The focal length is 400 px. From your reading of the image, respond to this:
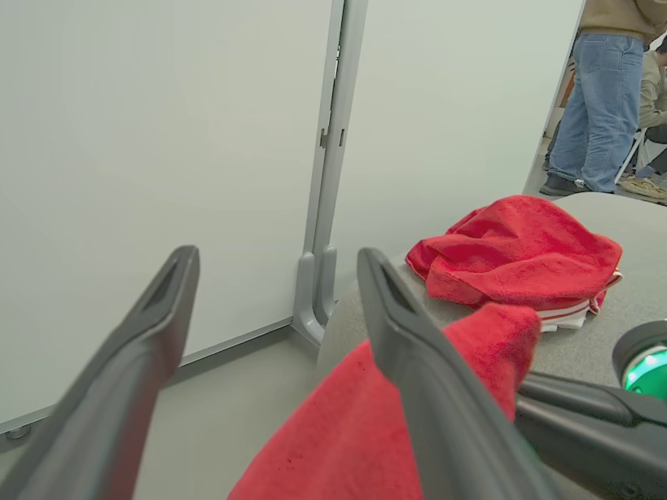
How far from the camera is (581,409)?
5.92 inches

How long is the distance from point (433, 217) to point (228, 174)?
2.143 feet

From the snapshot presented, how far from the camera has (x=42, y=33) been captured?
0.380 meters

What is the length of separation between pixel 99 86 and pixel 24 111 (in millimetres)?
94

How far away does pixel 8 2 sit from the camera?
34.6 cm

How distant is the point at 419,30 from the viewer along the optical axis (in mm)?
807

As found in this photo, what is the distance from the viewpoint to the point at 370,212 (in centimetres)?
92.8

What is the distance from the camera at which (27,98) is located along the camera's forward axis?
395 millimetres

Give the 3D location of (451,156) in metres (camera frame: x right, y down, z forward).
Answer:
(0.296, -0.239, 1.062)

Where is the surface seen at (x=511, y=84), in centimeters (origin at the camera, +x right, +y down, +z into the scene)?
(46.7, -44.1, 111.7)

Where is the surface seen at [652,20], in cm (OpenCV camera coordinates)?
(136.9, -98.8, 183.4)

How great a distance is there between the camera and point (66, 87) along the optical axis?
419 mm

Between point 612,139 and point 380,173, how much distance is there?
1617 mm

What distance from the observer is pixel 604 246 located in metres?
0.460

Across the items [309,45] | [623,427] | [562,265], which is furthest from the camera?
[309,45]

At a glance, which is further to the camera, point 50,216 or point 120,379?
point 50,216

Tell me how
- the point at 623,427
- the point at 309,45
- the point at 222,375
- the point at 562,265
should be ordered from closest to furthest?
the point at 623,427 → the point at 562,265 → the point at 309,45 → the point at 222,375

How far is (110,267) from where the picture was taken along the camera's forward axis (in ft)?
1.794

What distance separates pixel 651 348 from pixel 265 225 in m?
0.611

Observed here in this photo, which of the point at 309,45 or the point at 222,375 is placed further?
the point at 222,375

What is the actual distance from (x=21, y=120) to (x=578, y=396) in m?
0.546

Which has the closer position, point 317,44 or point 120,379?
point 120,379

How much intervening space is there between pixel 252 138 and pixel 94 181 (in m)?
0.263
